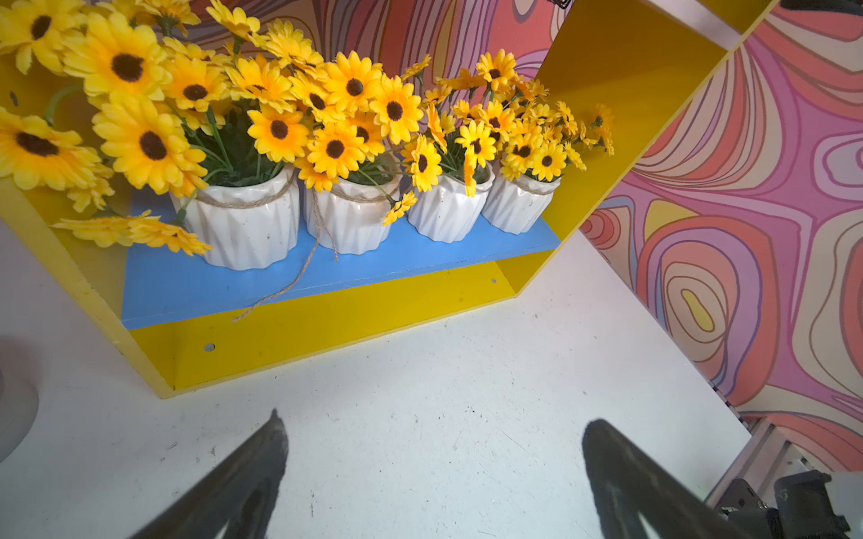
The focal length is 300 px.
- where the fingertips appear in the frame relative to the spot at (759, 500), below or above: above
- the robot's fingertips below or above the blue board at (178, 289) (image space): below
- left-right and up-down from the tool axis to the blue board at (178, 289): left: 7.8 inches / down: 1.3 inches
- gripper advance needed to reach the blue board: 5.5 inches
